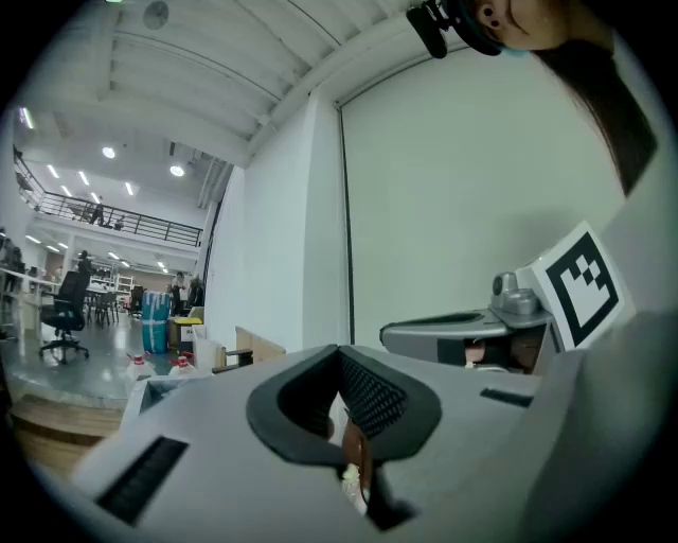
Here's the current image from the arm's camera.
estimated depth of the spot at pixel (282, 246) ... 64.3cm
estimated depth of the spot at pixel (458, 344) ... 9.4cm
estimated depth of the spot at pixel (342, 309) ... 65.3cm
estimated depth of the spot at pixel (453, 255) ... 44.3cm
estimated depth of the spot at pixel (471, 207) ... 41.8cm
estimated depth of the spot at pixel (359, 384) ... 8.0cm
